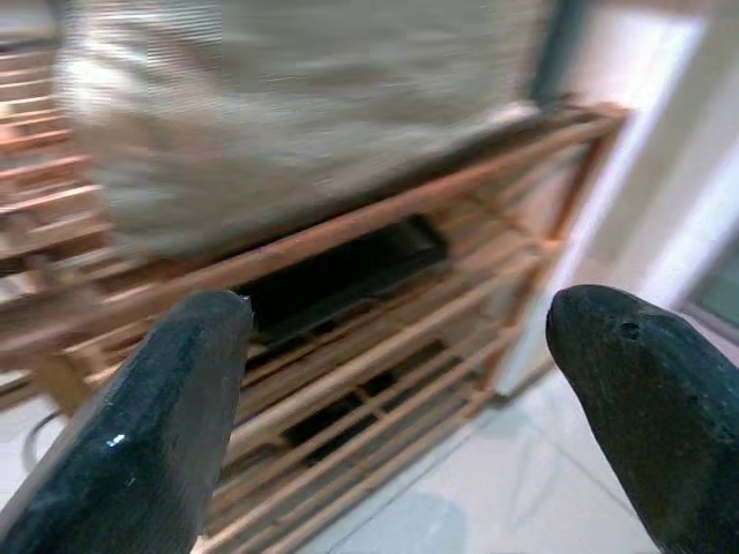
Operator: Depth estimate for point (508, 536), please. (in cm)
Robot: 79.2 cm
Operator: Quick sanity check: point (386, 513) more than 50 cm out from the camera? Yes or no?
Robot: yes
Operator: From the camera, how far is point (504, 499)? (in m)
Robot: 0.834 m
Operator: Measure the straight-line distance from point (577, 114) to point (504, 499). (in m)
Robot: 0.662 m
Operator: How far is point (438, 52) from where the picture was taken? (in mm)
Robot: 315 mm
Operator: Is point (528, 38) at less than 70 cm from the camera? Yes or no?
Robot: yes
